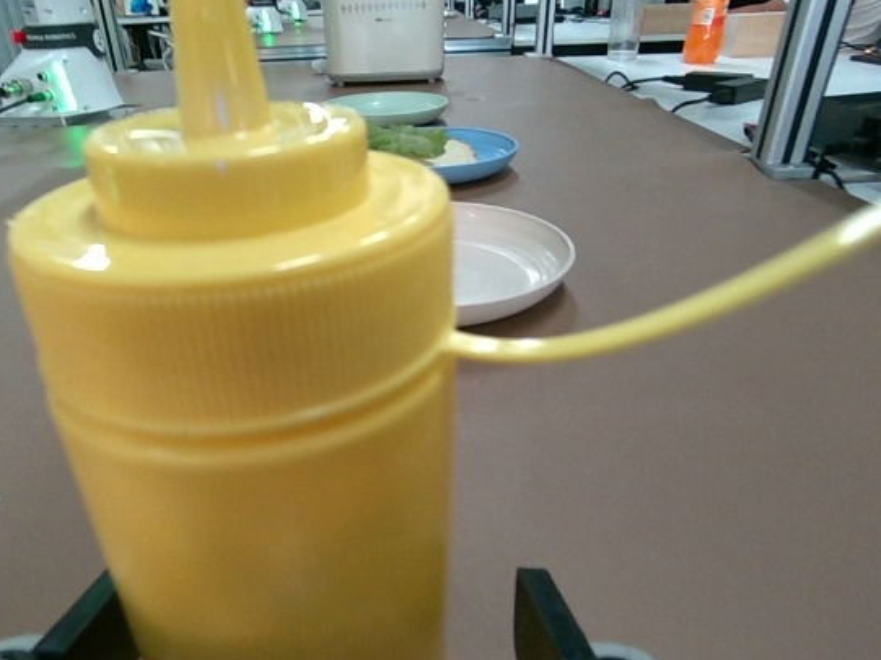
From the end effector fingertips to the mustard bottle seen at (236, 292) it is 4.4 inches.
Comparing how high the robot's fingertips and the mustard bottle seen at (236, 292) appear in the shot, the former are lower.
